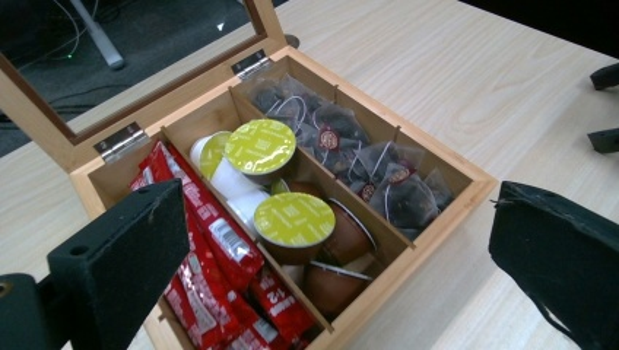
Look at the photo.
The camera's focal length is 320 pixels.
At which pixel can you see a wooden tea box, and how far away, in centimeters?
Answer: (453, 187), 24 centimeters
